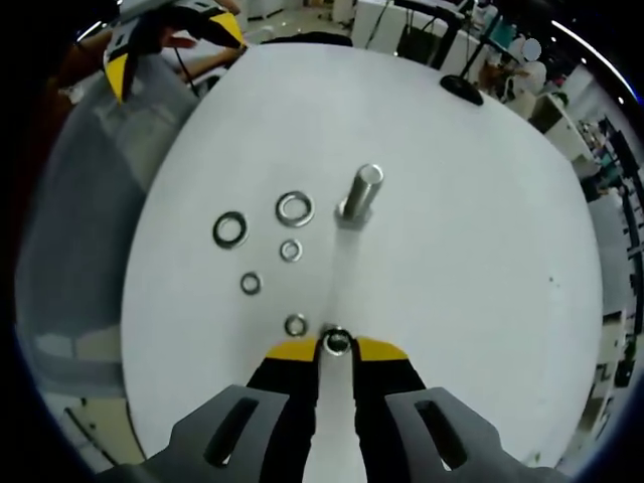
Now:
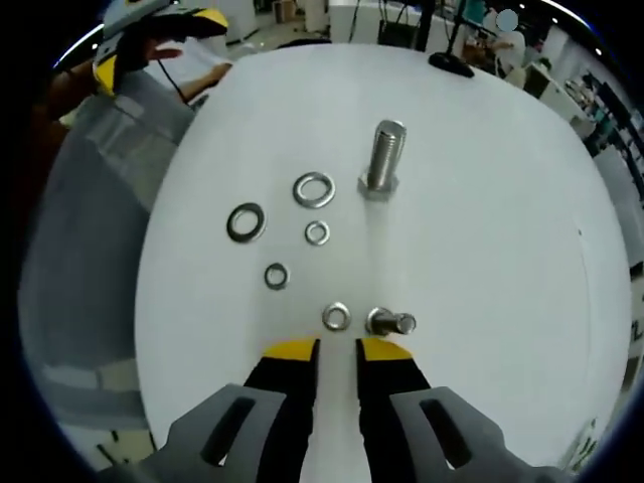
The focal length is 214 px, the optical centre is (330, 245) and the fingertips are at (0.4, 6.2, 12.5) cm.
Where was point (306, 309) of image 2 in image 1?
[273, 316]
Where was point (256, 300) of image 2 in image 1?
[232, 302]
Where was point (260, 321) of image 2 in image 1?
[233, 320]
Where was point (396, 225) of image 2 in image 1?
[364, 254]
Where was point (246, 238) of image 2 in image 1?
[228, 245]
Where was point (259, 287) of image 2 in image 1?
[235, 291]
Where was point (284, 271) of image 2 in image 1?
[257, 280]
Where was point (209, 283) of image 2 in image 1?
[193, 280]
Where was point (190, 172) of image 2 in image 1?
[185, 168]
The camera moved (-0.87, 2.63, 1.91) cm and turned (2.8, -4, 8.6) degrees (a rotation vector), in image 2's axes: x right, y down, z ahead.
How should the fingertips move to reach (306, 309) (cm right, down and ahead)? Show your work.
Same point in image 1: (273, 316)
Lens distortion: too large to triangulate
Estimated depth ≈ 14.0 cm
Right of the camera ≈ -1.6 cm
Down from the camera ≈ 4.4 cm
From the fingertips = (right, down, depth) - fingertips = (-1.6, 4.4, 14.0) - (0.4, 6.2, 12.5) = (-2.0, -1.8, 1.5) cm
Between the fingers? maybe
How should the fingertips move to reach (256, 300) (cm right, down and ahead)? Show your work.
Same point in image 1: (232, 302)
Lens distortion: too large to triangulate
Estimated depth ≈ 14.3 cm
Right of the camera ≈ -5.3 cm
Down from the camera ≈ 4.0 cm
From the fingertips = (right, down, depth) - fingertips = (-5.3, 4.0, 14.3) - (0.4, 6.2, 12.5) = (-5.7, -2.2, 1.8) cm
Between the fingers? no
